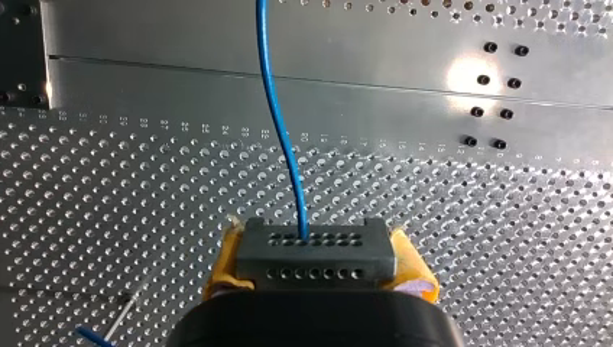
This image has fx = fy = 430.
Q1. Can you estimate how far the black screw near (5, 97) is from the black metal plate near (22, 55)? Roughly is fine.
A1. 5 cm

